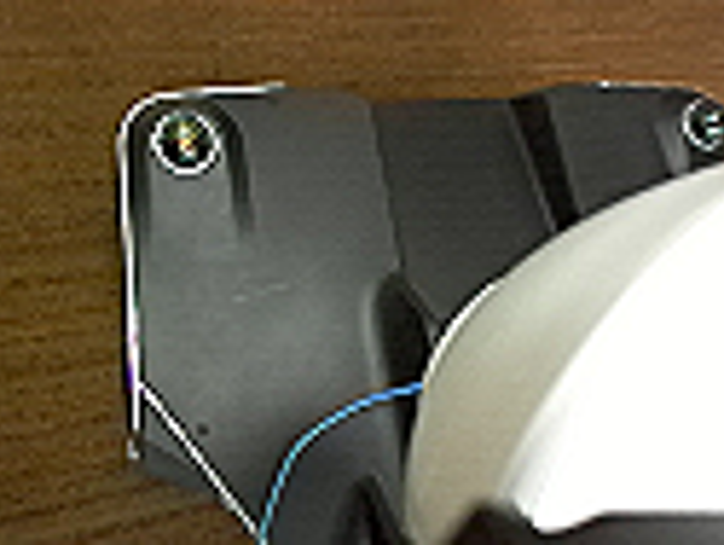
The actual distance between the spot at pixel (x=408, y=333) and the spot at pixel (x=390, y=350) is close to 21 mm.
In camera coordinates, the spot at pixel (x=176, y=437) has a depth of 384 mm.
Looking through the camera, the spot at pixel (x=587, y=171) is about 567 mm away.
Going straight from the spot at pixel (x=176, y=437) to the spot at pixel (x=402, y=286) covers 218 mm.
